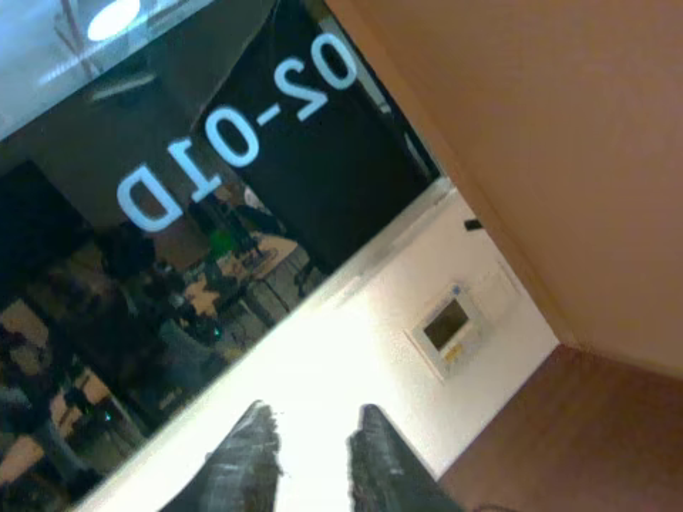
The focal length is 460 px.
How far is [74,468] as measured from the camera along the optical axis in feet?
2.035

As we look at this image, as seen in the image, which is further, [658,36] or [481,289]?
[481,289]

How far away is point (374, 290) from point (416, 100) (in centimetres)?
28.7

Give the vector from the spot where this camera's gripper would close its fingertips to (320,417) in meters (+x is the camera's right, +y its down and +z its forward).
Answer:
(-0.027, 0.212, 0.612)

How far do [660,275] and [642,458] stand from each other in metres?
0.283

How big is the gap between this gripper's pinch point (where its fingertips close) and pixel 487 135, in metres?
0.559

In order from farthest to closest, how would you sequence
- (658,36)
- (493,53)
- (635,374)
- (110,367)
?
(635,374) > (110,367) > (493,53) > (658,36)

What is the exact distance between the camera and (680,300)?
54.9 centimetres

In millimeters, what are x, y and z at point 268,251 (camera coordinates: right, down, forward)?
(-112, -8, 700)

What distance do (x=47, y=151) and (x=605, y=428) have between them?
0.890m

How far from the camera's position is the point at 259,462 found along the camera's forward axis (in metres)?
0.079

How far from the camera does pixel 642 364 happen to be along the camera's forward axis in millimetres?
733

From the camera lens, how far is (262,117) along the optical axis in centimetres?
68.1

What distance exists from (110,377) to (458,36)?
620 millimetres

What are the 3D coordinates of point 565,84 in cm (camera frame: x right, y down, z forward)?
(21.1, -16.2, 44.4)

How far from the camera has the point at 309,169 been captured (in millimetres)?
715

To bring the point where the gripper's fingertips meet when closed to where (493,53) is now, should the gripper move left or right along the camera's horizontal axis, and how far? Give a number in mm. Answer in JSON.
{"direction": "right", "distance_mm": 162}

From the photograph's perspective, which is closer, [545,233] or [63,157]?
[63,157]

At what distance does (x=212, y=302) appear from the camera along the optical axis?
675 millimetres

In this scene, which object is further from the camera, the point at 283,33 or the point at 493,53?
the point at 283,33

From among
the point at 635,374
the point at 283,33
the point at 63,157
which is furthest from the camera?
the point at 635,374

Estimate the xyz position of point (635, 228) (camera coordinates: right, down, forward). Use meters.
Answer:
(0.318, -0.030, 0.514)

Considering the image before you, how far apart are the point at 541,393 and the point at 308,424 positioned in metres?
0.427

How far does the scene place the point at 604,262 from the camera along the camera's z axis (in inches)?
23.80

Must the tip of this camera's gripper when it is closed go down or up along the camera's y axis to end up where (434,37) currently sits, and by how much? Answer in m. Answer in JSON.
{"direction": "up", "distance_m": 0.282}

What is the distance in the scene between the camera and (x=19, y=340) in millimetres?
586

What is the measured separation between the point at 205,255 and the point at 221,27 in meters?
0.327
